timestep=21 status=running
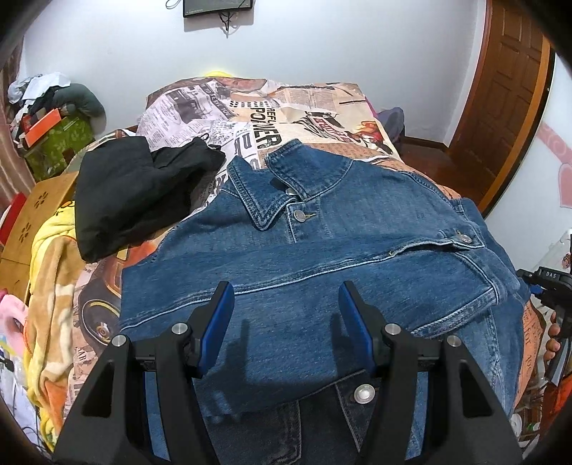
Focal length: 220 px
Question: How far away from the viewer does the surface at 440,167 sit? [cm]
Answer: approximately 149.5 cm

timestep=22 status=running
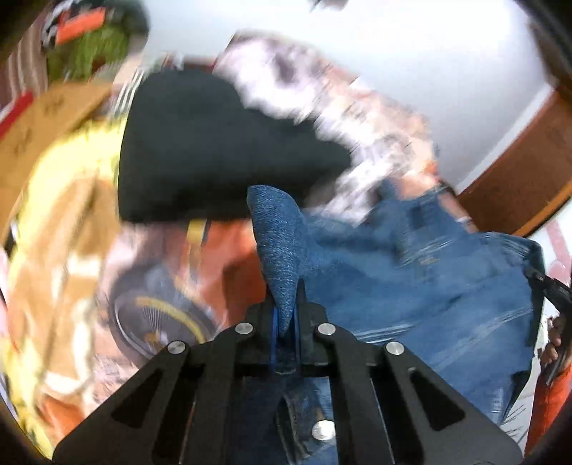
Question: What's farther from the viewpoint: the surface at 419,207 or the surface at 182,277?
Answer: the surface at 419,207

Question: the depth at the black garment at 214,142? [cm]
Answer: approximately 19.6 cm

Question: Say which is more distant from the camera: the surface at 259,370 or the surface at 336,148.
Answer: the surface at 336,148

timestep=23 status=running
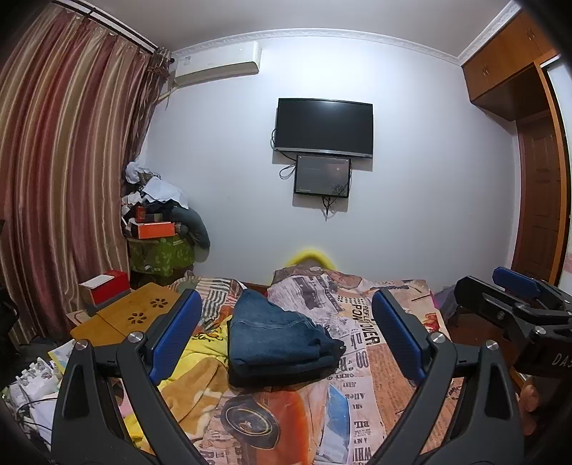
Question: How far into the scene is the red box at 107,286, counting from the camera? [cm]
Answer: approximately 77.7 cm

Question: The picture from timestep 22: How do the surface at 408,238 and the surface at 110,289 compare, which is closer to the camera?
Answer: the surface at 110,289

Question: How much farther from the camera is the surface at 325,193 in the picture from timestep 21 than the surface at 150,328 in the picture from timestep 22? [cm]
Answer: 9.6 cm

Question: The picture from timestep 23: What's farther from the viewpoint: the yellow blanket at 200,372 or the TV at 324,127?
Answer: the TV

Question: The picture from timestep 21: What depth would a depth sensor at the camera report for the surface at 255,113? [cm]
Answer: approximately 53.5 cm

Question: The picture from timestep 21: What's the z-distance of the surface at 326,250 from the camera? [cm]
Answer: approximately 20.9 cm

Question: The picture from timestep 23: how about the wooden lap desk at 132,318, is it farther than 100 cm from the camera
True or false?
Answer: false

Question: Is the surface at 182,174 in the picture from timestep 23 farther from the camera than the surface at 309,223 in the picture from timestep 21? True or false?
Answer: true

